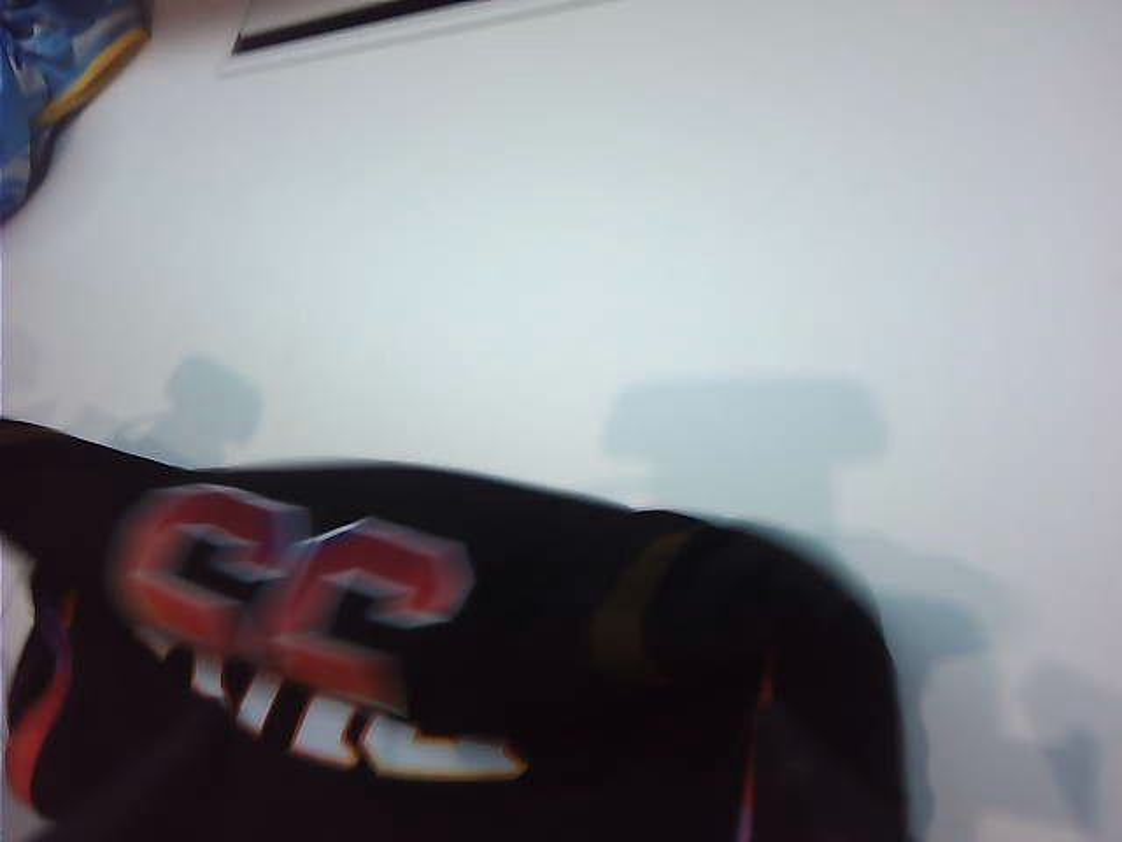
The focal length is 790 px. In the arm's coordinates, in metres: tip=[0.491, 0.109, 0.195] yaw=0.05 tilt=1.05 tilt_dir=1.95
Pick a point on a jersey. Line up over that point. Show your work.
Jersey: at (440, 667)
Where the gripper would land: (821, 761)
Gap right in the image ≈ -0.110 m
Gap up in the image ≈ 0.025 m
Image right, in the arm's axes = (cos(yaw), sin(yaw)) = (cos(0.05), sin(0.05)) = (0.999, 0.050)
Image up, in the arm's axes = (-sin(yaw), cos(yaw)) = (-0.050, 0.999)
Move = gap right · image right + gap up · image up = -0.110 · (0.999, 0.050) + 0.025 · (-0.050, 0.999) = (-0.111, 0.019) m
Target = tip + move = (0.491, 0.109) + (-0.111, 0.019) = (0.380, 0.128) m
Distance to move = √((-0.111)² + 0.019²) = 0.113 m
Lined up before moving (within 0.02 m)? 0.113 ≥ 0.02, so no
